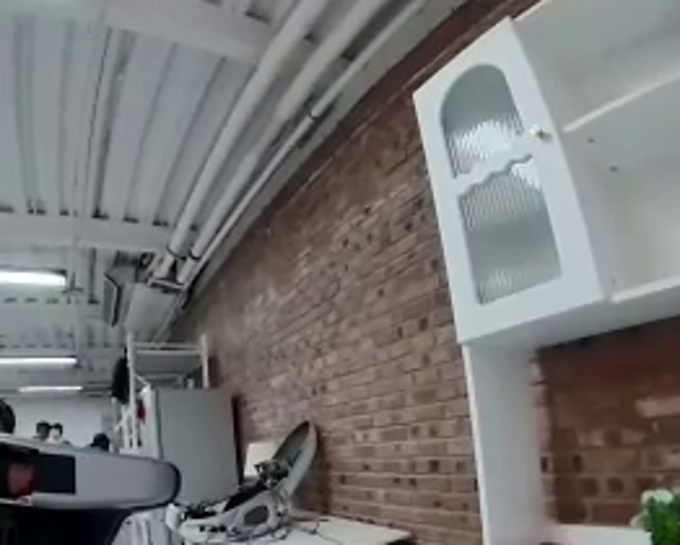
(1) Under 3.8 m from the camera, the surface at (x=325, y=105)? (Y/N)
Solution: Y
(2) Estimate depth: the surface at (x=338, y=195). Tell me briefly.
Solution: Around 1.84 m.
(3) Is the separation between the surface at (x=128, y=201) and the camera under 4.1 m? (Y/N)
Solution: Y
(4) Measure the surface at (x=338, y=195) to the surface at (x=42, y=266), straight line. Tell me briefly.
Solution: Close to 3.18 m.
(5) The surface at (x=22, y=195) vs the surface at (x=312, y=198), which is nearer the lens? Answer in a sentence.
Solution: I'd say the surface at (x=312, y=198).
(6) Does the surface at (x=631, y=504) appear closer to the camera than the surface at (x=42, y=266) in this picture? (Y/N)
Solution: Y
